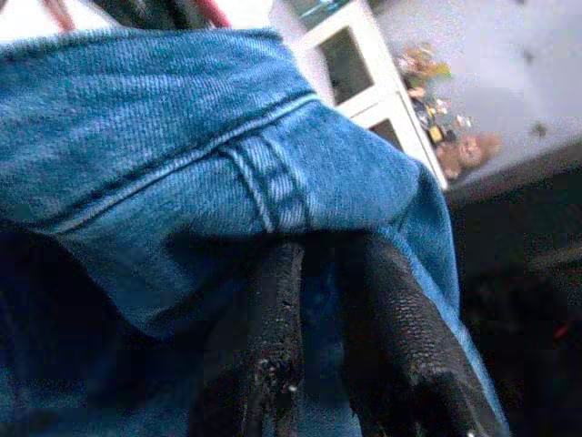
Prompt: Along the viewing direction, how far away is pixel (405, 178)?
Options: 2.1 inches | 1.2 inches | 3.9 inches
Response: 3.9 inches

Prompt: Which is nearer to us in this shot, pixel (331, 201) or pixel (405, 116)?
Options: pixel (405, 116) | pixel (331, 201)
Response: pixel (331, 201)

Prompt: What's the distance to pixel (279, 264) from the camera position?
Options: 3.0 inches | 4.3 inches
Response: 3.0 inches

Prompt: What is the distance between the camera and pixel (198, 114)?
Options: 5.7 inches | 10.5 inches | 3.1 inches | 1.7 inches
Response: 3.1 inches

